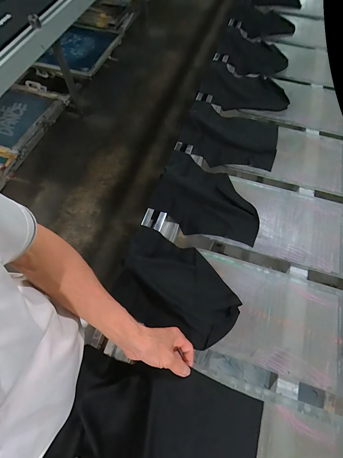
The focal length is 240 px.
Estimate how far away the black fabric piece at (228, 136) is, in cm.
64.7
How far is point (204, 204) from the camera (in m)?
0.547
